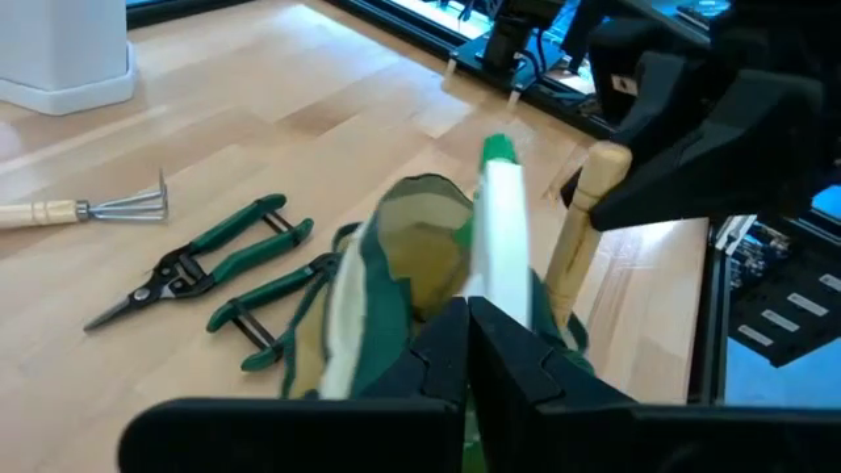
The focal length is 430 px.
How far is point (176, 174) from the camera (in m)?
0.38
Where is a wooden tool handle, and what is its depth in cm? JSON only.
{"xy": [609, 159], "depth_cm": 16.7}
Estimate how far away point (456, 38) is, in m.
0.68
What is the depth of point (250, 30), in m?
0.58
